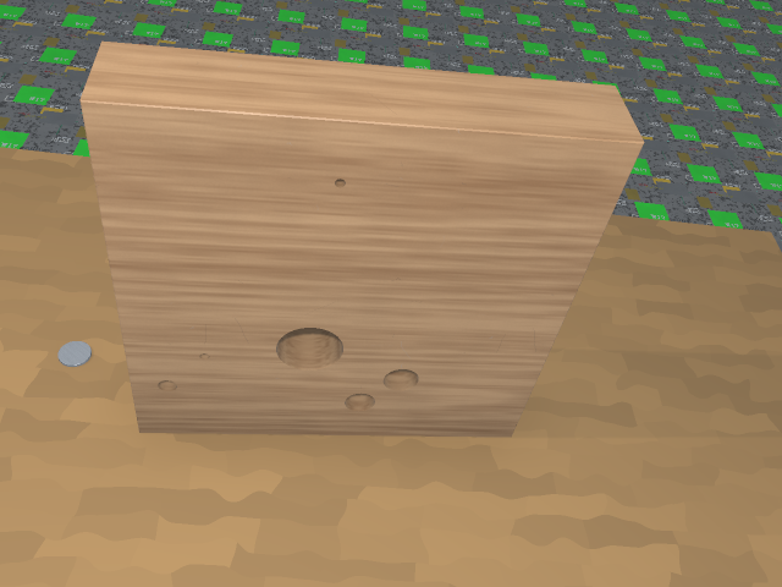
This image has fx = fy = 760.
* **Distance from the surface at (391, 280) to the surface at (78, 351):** 0.215 metres
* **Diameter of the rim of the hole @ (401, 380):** 0.019 metres
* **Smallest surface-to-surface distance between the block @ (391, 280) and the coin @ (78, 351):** 0.037 metres
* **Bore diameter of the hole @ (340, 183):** 0.004 metres
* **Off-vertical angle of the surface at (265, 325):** 0 degrees
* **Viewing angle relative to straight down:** 45 degrees
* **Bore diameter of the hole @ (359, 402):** 0.017 metres
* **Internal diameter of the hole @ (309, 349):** 0.033 metres
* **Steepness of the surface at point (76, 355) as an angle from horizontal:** 0 degrees
